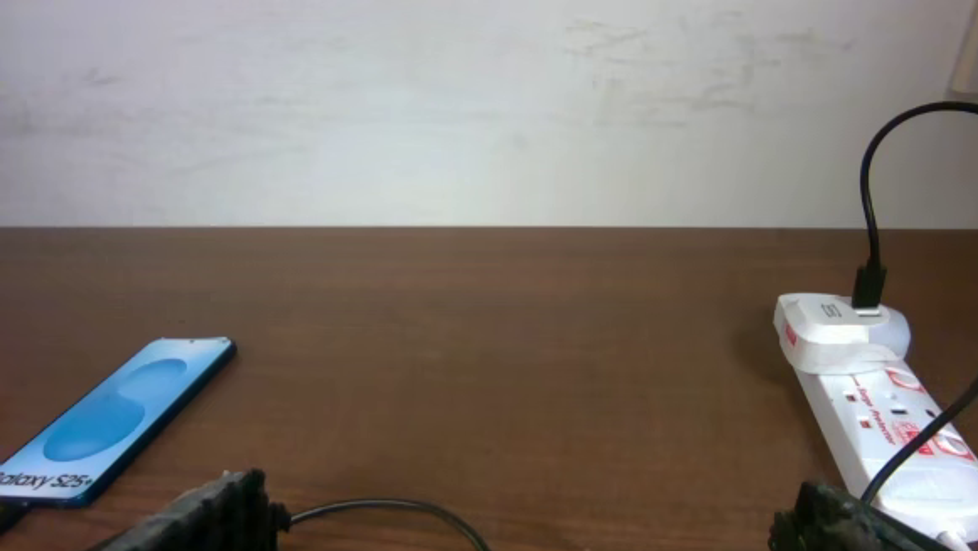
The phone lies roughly 373mm from the fingertips.
